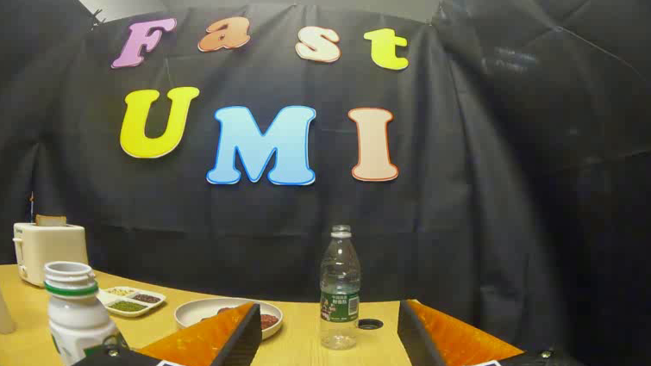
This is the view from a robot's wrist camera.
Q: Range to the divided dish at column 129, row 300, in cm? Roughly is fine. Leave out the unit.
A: 43
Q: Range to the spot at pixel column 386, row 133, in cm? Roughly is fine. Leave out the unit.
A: 91
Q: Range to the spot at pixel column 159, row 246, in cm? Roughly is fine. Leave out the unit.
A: 79
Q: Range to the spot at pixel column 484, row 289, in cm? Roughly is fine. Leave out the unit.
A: 62
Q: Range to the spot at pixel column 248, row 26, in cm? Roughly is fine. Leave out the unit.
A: 98
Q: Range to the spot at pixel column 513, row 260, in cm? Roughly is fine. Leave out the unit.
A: 58
